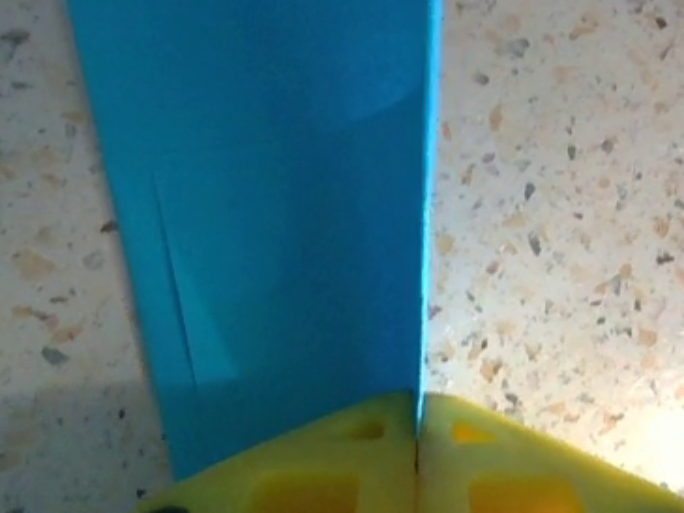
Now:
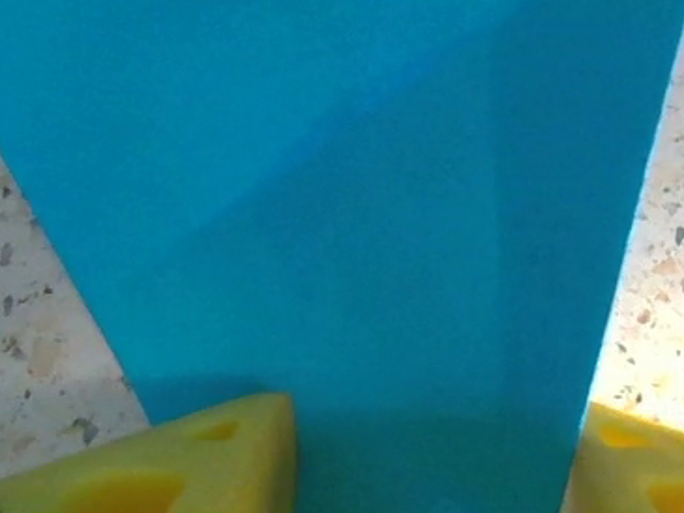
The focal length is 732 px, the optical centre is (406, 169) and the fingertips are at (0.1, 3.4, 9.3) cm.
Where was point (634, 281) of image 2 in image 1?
[485, 234]
